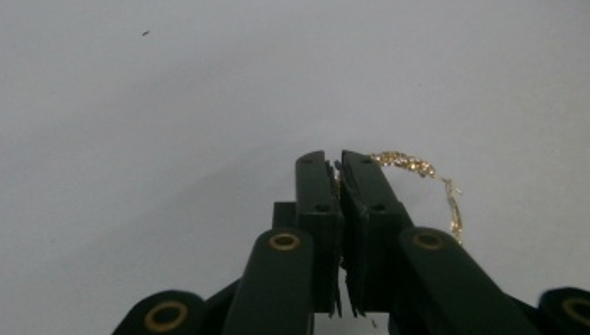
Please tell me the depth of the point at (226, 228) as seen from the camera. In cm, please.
13
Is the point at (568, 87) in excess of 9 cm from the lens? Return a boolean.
true
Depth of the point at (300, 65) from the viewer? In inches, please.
6
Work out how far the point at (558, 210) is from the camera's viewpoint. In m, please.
0.14
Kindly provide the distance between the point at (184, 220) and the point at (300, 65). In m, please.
0.08
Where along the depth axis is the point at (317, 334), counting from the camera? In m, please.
0.12
